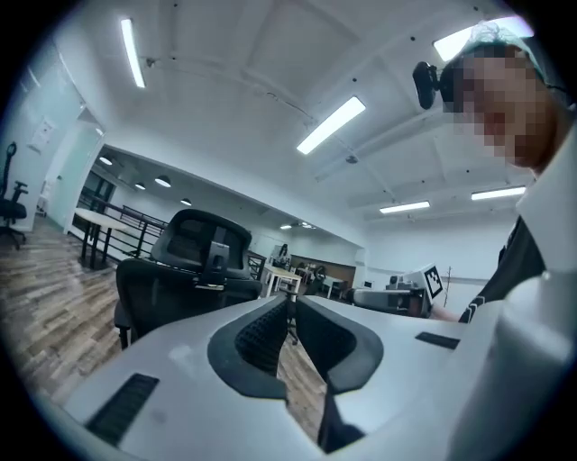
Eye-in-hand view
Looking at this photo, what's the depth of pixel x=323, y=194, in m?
3.90 meters
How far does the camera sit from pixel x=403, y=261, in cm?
337 centimeters
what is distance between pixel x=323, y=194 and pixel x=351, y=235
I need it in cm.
168 centimeters
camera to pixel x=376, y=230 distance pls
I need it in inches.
175 inches
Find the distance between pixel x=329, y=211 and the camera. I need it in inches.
156 inches
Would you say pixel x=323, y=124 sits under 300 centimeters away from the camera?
yes
